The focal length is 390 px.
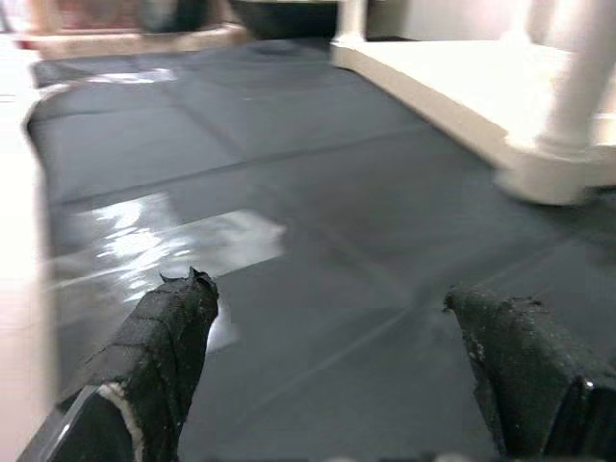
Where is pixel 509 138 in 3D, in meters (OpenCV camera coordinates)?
(0.169, -0.078, 0.335)

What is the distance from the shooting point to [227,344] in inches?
7.29

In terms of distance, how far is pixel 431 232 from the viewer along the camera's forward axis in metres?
0.259

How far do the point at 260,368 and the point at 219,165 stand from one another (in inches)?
8.42

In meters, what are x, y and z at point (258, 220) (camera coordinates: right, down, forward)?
(-0.036, -0.006, 0.270)

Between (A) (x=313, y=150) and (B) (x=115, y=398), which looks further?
(A) (x=313, y=150)

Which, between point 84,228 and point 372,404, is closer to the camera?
point 372,404

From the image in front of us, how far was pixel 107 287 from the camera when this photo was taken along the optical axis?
0.215m

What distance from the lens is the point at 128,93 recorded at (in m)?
0.518

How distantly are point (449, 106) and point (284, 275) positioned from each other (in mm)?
295

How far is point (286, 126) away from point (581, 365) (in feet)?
1.270

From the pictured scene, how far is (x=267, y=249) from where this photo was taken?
0.802ft

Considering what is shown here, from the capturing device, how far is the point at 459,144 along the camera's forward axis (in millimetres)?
383

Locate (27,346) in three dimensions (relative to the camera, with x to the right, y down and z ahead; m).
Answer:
(-0.131, 0.054, 0.181)

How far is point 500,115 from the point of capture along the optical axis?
371 millimetres

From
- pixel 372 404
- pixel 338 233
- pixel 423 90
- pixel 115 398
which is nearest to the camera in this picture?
pixel 115 398

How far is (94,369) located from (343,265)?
7.01 inches

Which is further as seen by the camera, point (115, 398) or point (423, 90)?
point (423, 90)

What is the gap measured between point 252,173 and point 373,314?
17.7cm

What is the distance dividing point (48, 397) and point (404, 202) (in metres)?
0.238

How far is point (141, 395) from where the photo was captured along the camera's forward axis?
0.064 metres

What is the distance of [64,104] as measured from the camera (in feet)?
1.581

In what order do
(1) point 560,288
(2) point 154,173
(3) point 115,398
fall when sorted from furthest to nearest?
(2) point 154,173 > (1) point 560,288 > (3) point 115,398
